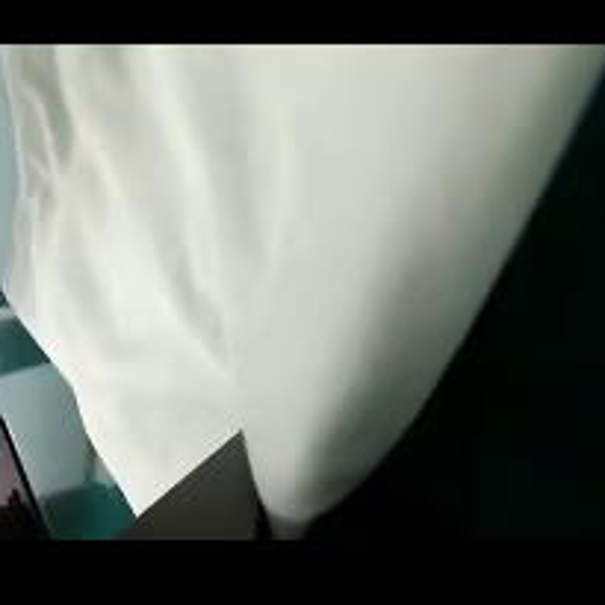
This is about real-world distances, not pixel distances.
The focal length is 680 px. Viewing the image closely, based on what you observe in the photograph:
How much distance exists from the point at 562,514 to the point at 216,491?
56 millimetres

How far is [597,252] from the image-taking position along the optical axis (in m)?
0.094

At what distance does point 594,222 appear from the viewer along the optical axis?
9.5cm

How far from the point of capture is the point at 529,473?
0.353ft

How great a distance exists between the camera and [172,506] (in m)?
0.112

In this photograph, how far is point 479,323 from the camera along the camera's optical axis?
11.2 centimetres

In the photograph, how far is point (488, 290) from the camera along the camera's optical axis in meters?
0.110

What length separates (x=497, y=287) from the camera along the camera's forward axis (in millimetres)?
108

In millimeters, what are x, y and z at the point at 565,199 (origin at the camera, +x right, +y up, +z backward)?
(37, 14, -98)

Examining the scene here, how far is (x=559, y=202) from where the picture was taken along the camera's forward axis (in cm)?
9.9

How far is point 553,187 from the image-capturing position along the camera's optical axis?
0.100 metres

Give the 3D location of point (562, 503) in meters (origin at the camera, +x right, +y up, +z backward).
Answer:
(0.039, -0.030, -0.104)

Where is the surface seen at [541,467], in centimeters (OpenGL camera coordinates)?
(3.6, -2.5, -10.6)

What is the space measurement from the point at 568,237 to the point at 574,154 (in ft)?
0.037
